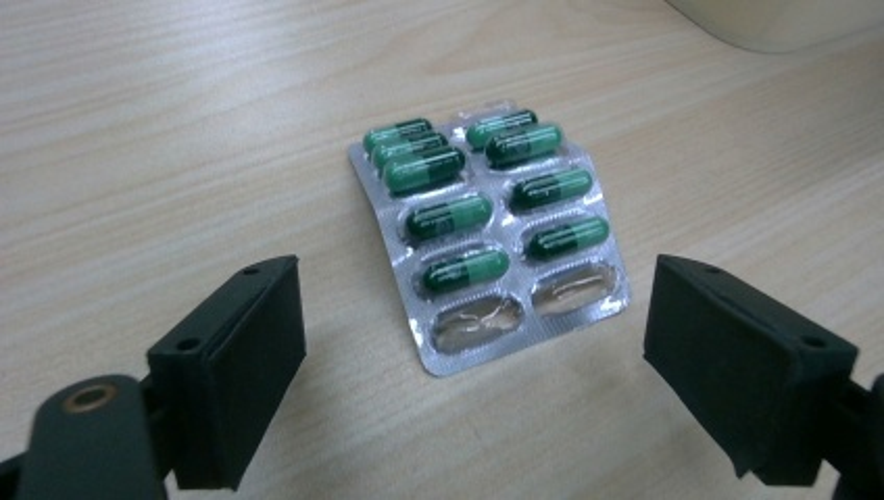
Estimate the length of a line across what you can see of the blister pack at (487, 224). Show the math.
True size ≈ 5.8 cm
Edges: (389, 259), (600, 185)
Size in pixels = √((600 − 389)² + (259 − 185)²) = 224 px
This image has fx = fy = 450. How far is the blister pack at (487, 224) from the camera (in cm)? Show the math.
Depth = focal length × true size ÷ size in pixels = 450 × 5.8 ÷ 224 = 11.7 cm
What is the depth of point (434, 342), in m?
0.108
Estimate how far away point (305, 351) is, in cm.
10.9
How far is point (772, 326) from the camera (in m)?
0.066
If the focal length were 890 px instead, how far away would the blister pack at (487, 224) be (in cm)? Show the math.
Depth = focal length × true size ÷ size in pixels = 890 × 5.8 ÷ 224 = 23.0 cm
